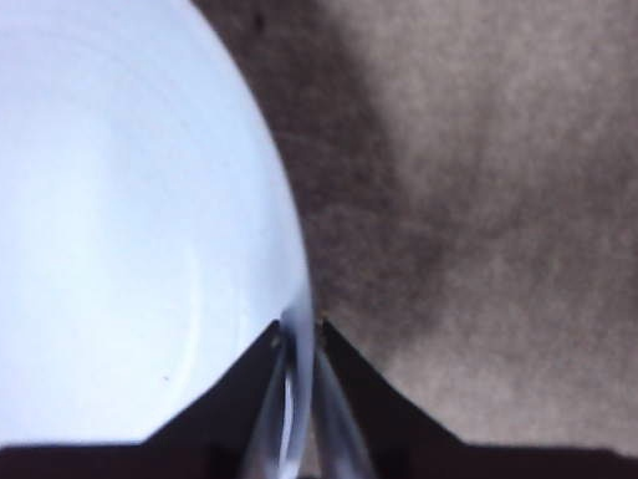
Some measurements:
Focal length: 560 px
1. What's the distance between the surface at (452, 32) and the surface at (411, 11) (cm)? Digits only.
1.0
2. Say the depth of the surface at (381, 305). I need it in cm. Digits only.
13.8
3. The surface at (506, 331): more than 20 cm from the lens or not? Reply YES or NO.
NO
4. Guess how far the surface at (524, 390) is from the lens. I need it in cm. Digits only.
13.1
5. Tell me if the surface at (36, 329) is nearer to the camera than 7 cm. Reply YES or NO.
NO
